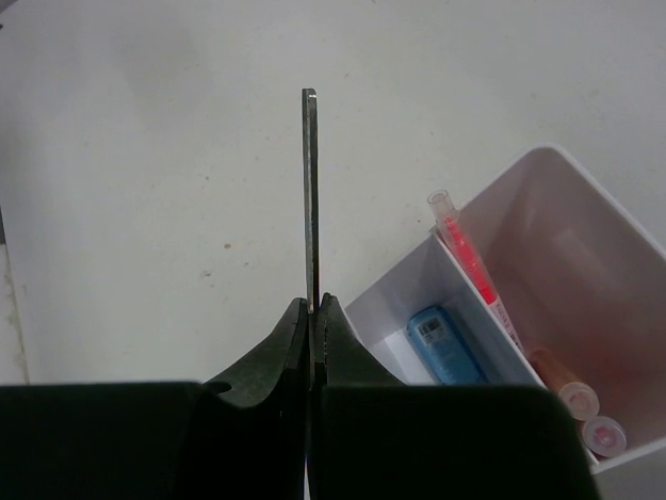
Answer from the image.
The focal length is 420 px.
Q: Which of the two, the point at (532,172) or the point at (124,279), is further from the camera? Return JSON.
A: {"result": "point at (124,279)"}
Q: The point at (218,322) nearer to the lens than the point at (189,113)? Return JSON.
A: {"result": true}
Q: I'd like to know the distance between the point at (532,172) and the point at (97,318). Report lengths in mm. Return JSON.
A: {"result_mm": 342}
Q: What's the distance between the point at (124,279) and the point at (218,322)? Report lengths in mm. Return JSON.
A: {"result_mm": 104}
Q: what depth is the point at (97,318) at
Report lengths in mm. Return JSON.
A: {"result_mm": 347}
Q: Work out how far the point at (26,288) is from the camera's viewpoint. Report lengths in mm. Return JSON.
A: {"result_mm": 384}
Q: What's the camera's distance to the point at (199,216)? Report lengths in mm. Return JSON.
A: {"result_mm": 350}
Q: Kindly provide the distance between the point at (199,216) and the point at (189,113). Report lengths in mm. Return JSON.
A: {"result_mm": 113}
